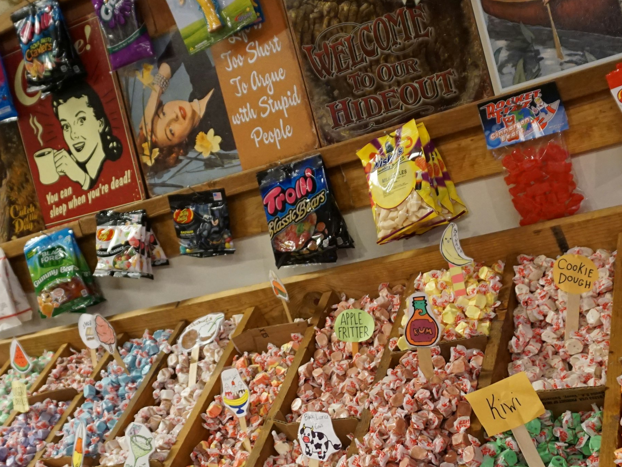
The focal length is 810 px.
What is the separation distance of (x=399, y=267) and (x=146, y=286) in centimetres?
108

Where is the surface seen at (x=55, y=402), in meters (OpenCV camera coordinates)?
(-0.87, 0.58, 2.71)

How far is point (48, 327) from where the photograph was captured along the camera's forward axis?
130 inches

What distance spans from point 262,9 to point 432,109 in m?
0.64

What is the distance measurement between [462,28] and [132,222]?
1.30 m

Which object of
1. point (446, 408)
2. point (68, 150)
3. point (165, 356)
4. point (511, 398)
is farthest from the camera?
point (68, 150)

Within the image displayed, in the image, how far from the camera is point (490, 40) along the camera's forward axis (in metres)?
2.26

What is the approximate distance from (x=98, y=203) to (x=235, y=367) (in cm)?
105

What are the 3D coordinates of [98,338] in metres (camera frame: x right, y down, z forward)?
(-0.69, 0.34, 2.59)

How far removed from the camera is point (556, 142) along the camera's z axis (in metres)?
2.20

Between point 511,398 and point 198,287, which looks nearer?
point 511,398

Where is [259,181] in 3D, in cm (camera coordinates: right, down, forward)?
(-17, -17, 261)

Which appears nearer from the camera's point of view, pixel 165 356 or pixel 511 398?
pixel 511 398

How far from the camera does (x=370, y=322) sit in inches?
79.8

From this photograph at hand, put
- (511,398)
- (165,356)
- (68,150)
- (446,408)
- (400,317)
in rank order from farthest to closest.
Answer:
(68,150) → (165,356) → (400,317) → (446,408) → (511,398)

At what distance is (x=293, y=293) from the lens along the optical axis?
2.57m

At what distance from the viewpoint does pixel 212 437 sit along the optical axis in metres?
2.14

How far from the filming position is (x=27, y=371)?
2.98 m

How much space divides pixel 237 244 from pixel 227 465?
3.08 ft

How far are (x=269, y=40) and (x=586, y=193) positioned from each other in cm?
105

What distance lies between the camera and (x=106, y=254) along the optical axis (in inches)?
113

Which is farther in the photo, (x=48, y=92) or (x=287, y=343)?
(x=48, y=92)

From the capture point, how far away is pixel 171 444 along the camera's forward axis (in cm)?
217
